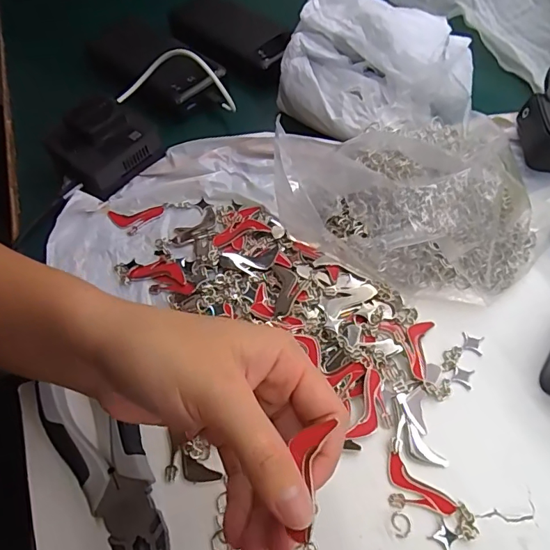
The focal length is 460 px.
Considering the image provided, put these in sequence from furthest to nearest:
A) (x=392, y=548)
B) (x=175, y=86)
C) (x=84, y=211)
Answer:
(x=175, y=86) > (x=84, y=211) > (x=392, y=548)

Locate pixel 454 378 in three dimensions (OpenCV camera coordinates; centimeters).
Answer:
(11.9, 6.8, 30.2)

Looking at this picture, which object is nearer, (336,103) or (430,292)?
(430,292)

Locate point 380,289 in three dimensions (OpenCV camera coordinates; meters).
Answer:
(0.077, 0.011, 0.334)

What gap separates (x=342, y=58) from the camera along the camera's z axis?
40.7cm

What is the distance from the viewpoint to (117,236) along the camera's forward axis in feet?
1.230

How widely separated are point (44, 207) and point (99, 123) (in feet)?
0.284

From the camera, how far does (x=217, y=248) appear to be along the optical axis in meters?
0.357

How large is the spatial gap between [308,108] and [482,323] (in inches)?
9.26

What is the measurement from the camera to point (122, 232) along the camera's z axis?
1.238 ft

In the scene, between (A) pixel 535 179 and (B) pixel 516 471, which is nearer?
(B) pixel 516 471

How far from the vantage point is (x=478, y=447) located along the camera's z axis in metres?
0.280

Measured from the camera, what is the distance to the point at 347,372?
0.978 ft

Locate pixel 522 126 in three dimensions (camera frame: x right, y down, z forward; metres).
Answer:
(0.223, -0.134, 0.410)

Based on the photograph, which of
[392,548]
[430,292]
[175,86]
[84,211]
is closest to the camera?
[392,548]

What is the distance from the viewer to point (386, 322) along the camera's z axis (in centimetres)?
32.2

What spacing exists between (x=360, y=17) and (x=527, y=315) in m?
0.275

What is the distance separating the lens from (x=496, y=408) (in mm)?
293

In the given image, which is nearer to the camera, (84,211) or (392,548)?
(392,548)

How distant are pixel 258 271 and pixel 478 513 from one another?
0.679ft

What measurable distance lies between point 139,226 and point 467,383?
0.277 m

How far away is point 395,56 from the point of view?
37.3 centimetres

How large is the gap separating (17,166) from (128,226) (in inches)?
5.52
